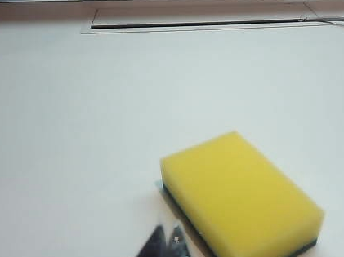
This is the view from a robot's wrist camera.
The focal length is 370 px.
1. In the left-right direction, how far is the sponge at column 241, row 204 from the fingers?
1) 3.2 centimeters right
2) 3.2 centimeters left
1)
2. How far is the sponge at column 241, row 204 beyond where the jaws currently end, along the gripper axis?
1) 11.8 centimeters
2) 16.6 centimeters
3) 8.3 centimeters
1)
